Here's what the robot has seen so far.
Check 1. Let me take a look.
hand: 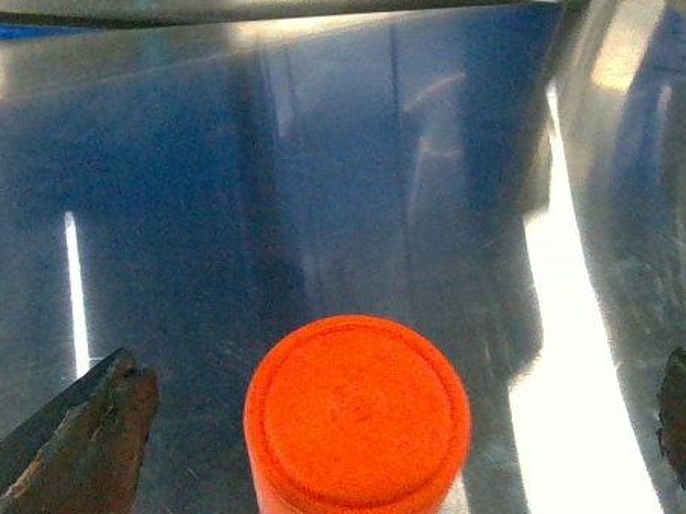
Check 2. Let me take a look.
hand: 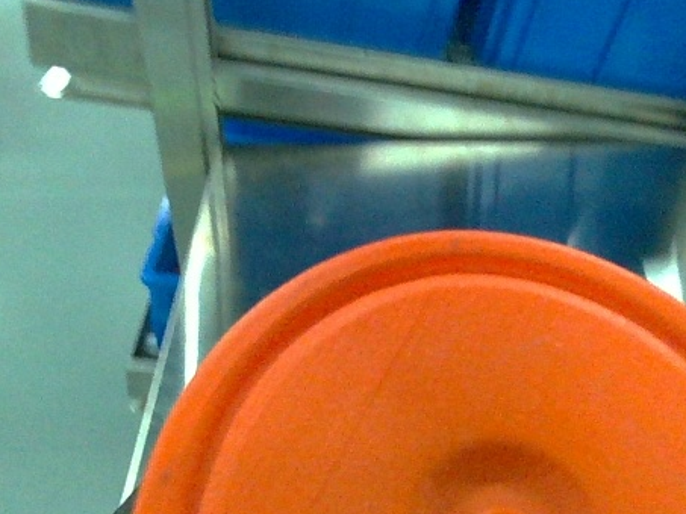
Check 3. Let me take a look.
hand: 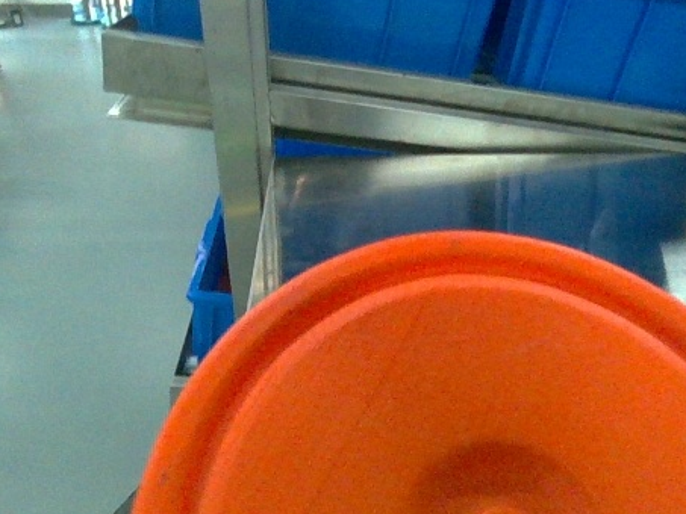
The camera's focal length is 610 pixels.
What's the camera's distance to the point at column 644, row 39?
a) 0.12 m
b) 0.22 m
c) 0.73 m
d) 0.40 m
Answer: c) 0.73 m
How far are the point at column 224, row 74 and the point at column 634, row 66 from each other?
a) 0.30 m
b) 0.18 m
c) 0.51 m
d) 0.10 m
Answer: c) 0.51 m
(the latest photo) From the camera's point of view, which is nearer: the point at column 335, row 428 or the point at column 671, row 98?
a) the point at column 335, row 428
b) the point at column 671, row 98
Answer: a) the point at column 335, row 428
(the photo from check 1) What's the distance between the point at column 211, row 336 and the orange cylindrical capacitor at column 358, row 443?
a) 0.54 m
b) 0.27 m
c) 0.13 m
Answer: c) 0.13 m
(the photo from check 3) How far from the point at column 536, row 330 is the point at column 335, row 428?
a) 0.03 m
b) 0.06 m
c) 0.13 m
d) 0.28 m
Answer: a) 0.03 m
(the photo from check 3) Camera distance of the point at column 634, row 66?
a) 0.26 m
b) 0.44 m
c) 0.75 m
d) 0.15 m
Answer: c) 0.75 m
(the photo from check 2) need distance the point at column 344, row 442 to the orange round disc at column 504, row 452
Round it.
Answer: 0.02 m
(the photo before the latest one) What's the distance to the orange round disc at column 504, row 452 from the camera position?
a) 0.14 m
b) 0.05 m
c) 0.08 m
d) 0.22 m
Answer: c) 0.08 m
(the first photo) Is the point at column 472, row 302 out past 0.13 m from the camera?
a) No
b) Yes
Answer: b) Yes
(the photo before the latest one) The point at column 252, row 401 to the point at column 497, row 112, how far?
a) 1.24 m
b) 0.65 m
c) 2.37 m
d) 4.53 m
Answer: b) 0.65 m
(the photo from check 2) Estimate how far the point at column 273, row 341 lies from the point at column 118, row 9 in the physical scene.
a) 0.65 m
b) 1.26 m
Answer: a) 0.65 m
